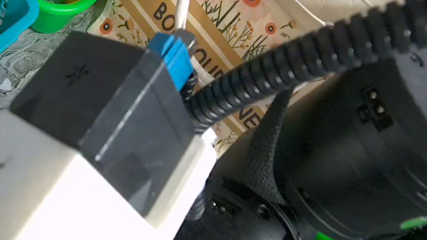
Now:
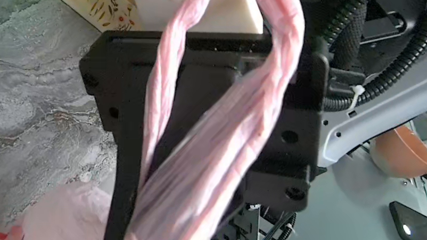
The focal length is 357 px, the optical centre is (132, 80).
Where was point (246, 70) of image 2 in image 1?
moved
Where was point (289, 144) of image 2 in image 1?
moved
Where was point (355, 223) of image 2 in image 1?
out of view
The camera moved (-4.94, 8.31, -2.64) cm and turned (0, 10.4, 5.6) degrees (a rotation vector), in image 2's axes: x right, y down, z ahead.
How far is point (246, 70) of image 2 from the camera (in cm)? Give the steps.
In image 1: it moved, so can't triangulate
Estimated depth: about 12.7 cm
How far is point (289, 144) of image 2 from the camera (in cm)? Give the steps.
In image 1: it moved, so can't triangulate
Estimated depth: about 15.2 cm
